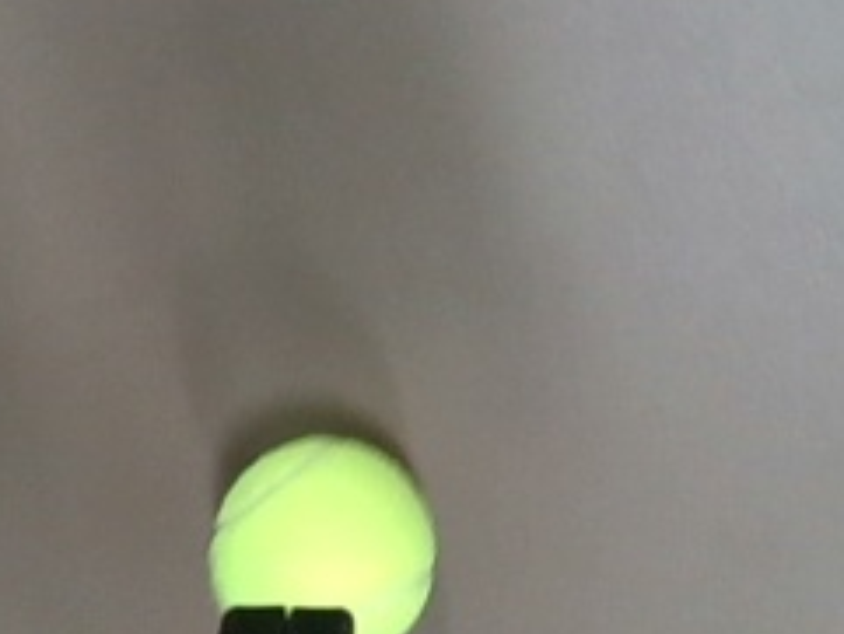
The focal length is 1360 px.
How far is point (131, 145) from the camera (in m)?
0.416
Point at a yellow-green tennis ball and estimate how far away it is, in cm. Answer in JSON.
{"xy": [323, 527], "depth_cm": 36.3}
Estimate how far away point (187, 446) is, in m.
0.430
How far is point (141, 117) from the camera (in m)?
0.414
